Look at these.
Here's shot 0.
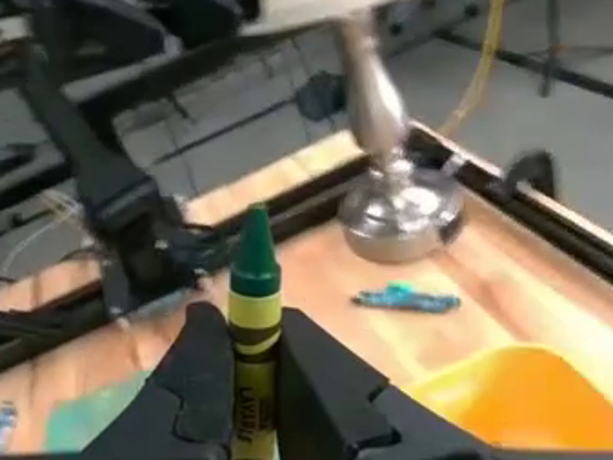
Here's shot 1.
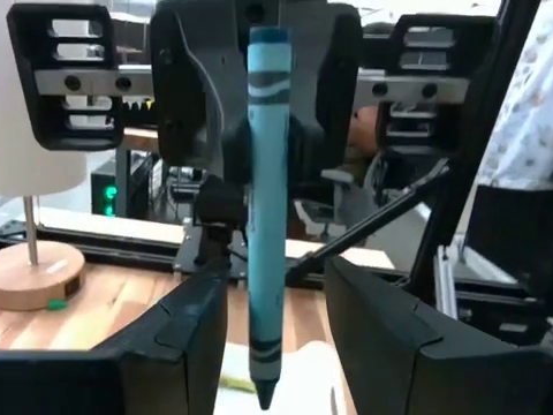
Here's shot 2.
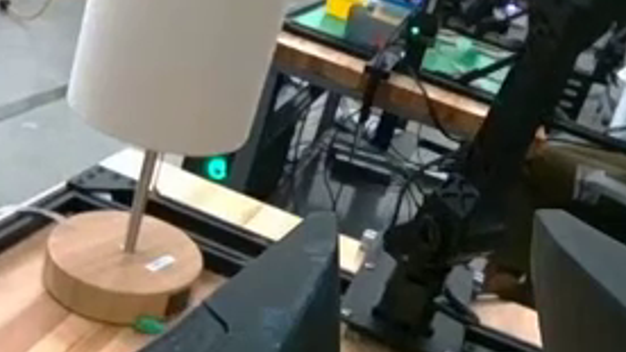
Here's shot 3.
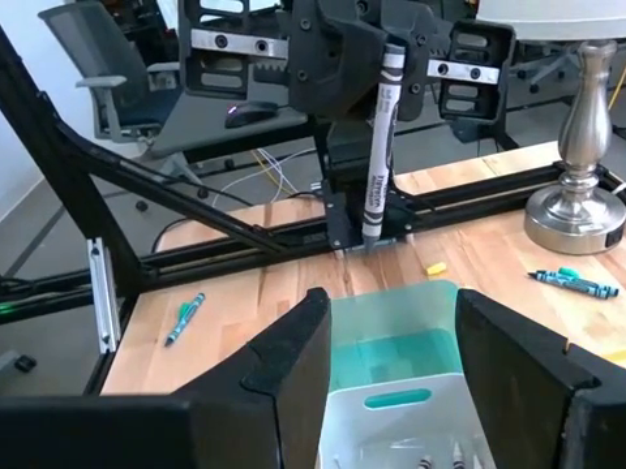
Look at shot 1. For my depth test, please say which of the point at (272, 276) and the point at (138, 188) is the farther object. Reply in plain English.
The farther one is the point at (138, 188).

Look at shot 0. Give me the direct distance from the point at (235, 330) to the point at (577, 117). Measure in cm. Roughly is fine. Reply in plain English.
Estimated: 247 centimetres.

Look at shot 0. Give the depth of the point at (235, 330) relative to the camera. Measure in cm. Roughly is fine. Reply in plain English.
About 9 centimetres from the camera.

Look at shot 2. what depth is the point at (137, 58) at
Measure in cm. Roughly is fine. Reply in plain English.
57 centimetres, roughly.

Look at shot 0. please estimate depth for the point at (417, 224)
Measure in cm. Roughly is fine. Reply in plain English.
It's 62 centimetres away.

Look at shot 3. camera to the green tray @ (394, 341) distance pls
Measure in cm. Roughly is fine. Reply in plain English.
The camera is 48 centimetres from the green tray @ (394, 341).

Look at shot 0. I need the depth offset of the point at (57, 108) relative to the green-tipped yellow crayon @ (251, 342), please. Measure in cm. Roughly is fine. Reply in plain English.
Around 51 centimetres, I think.

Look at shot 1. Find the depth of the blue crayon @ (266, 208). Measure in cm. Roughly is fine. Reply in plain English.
Somewhere near 9 centimetres.

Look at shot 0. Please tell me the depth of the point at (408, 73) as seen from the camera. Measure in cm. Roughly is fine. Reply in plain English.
I'd say 301 centimetres.

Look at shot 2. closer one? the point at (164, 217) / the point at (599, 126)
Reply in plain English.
Should be the point at (164, 217).

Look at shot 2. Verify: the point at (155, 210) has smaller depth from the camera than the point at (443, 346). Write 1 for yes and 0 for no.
0

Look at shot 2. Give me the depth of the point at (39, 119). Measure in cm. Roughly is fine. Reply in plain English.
Maybe 300 centimetres.

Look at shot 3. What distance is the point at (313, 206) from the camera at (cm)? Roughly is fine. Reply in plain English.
76 centimetres or so.

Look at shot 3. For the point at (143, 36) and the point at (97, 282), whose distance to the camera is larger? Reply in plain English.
Looks like the point at (143, 36).

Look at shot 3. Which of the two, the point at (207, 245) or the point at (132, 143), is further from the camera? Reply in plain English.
My answer is the point at (132, 143).

